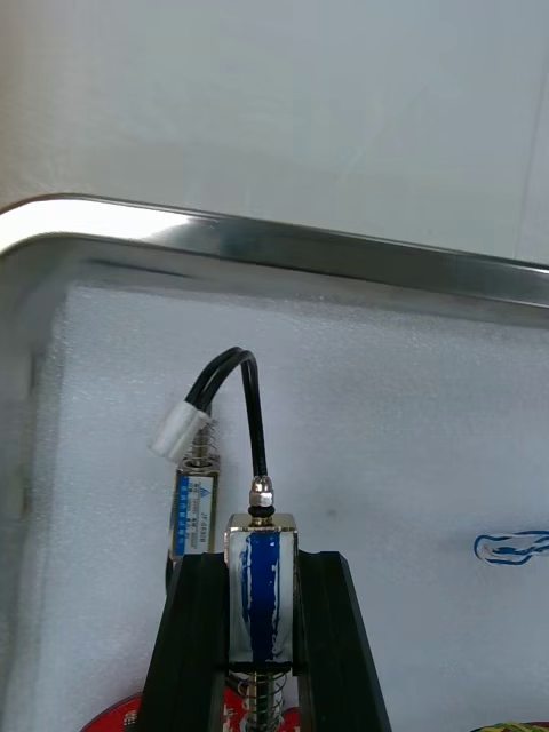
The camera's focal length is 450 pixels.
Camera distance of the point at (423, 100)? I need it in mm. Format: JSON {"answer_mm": 150}
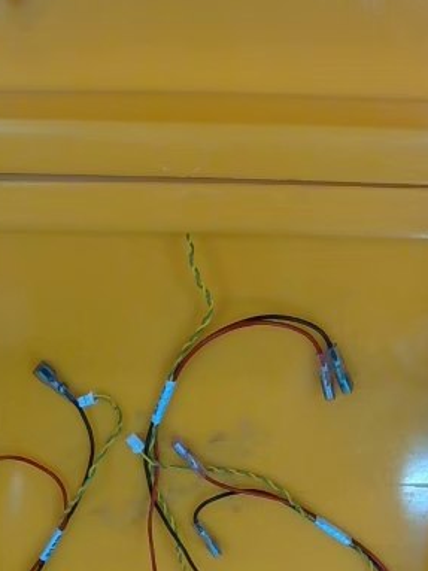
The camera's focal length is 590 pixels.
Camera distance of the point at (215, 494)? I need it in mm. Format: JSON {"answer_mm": 283}
